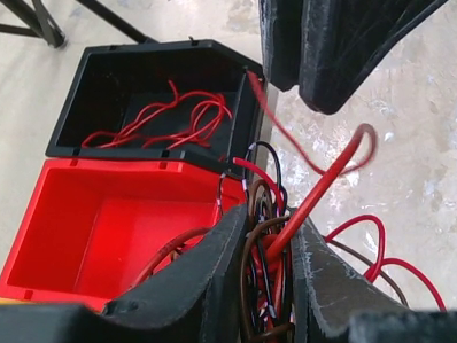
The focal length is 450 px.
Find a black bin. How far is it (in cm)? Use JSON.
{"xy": [121, 78], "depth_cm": 47.5}
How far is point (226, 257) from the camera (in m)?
0.10
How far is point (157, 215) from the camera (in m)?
0.43
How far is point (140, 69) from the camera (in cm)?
45.4
